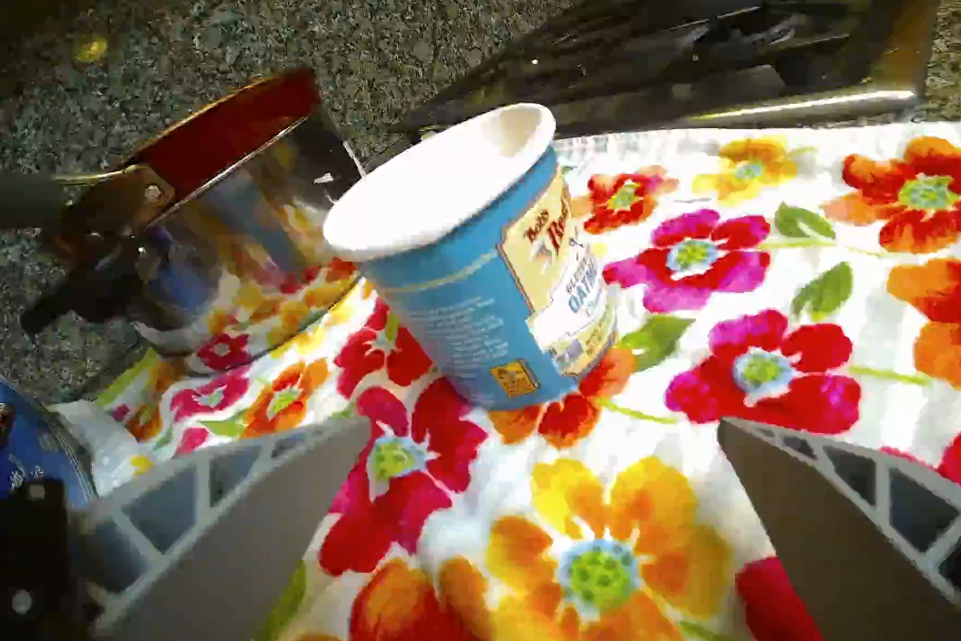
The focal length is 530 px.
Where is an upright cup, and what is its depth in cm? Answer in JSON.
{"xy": [485, 257], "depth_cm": 15.1}
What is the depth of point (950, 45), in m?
0.28
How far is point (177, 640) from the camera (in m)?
0.06
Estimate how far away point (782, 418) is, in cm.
14.2
